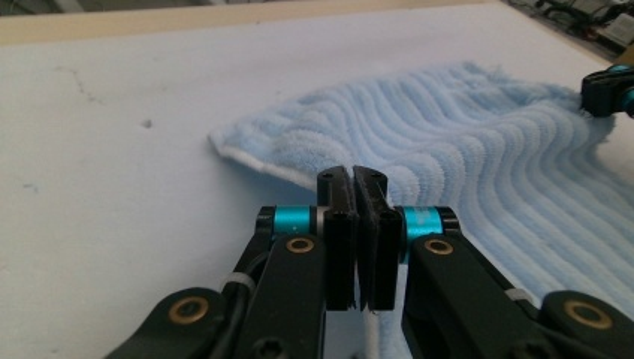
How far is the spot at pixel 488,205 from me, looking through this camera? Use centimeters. Close to 18.3 centimeters.
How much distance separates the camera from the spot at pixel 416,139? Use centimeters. 19.5 centimeters, roughly.
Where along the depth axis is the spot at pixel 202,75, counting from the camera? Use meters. It's 0.214 meters away.
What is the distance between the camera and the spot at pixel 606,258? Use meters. Its depth is about 0.176 meters.
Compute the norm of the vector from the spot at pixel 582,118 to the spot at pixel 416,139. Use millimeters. Close to 122 millimeters.
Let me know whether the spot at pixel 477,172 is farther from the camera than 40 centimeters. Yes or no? No
